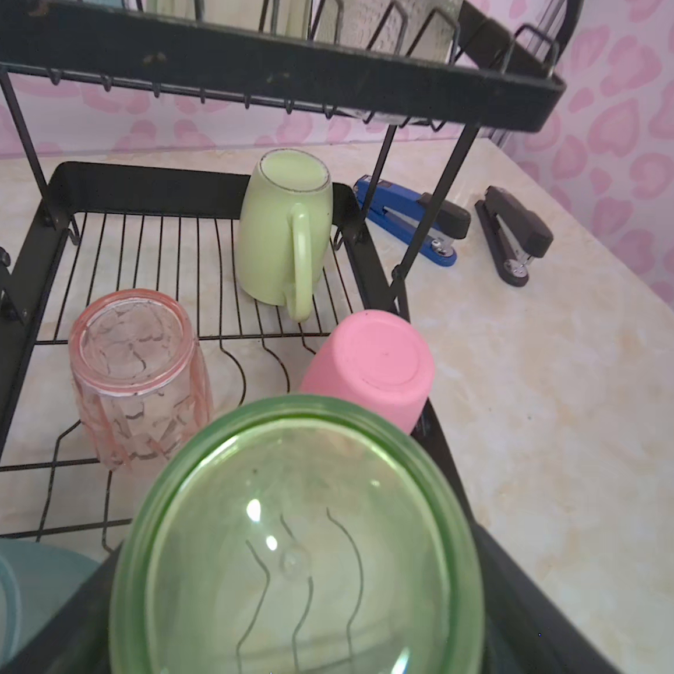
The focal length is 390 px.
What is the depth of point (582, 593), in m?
0.284
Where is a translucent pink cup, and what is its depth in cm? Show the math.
Location: (135, 374)
Opposite edges: (118, 291), (158, 457)
Size in the image = sqrt((158 - 118)^2 + (457 - 291)^2) = 171 px
Actual size ≈ 9.4 cm
Depth = focal length * actual size / size in the image = 390 * 9.4 / 171 = 21.4 cm
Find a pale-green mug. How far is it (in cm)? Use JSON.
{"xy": [283, 235], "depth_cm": 30.1}
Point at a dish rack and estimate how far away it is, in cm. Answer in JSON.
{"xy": [244, 66], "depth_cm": 12.9}
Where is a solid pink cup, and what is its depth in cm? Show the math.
Location: (365, 363)
Opposite edges: (323, 343), (432, 386)
Size in the image = sqrt((432 - 323)^2 + (386 - 343)^2) = 117 px
Actual size ≈ 6.2 cm
Depth = focal length * actual size / size in the image = 390 * 6.2 / 117 = 20.7 cm
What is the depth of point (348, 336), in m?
0.216
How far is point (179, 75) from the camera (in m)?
0.128
